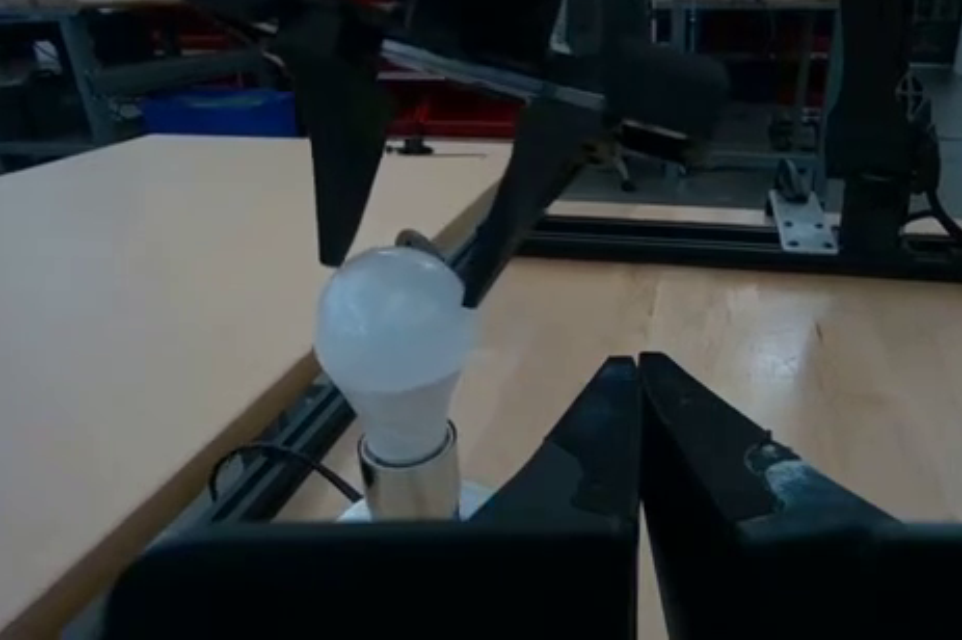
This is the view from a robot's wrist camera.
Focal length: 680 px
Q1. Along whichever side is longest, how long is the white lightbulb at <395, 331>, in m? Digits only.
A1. 0.09

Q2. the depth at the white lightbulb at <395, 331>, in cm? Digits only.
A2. 25

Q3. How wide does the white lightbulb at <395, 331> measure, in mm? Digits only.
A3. 56

